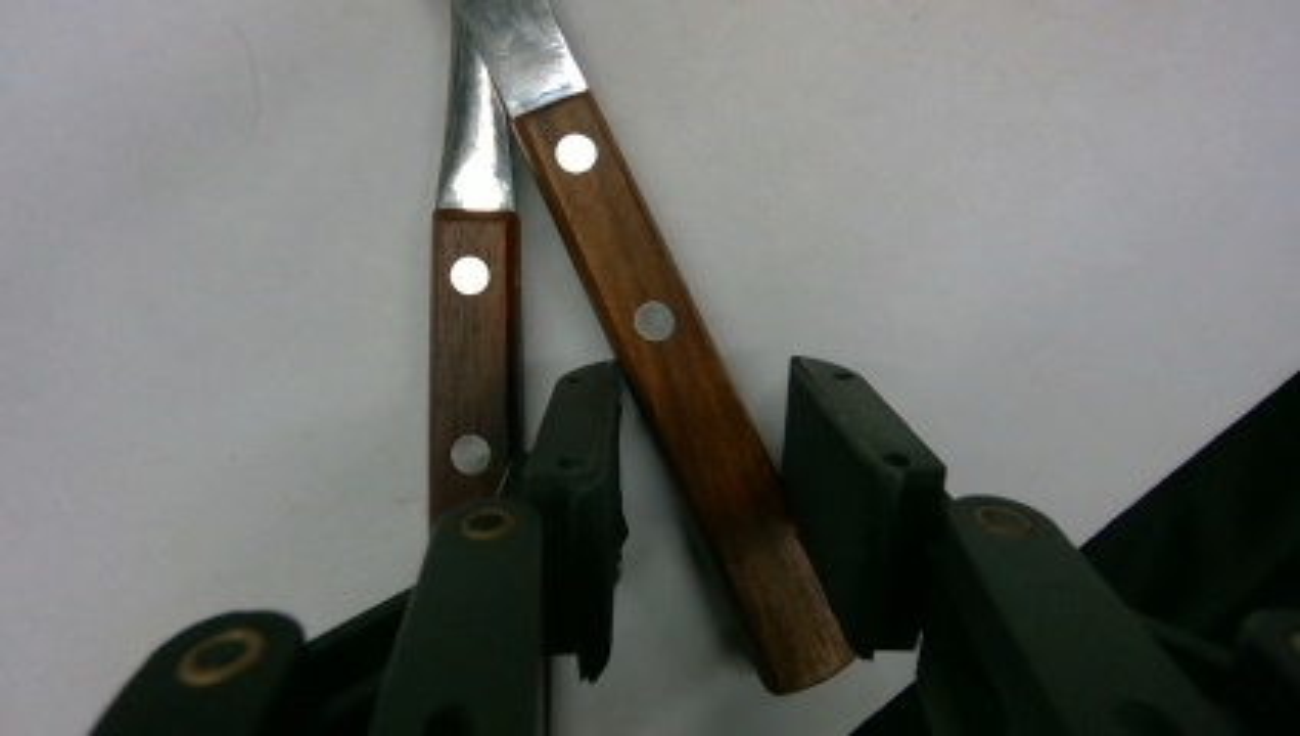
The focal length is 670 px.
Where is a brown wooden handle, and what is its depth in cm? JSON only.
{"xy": [651, 323], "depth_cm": 9.5}
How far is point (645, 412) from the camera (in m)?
0.10
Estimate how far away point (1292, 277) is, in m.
0.12
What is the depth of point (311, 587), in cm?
10.6
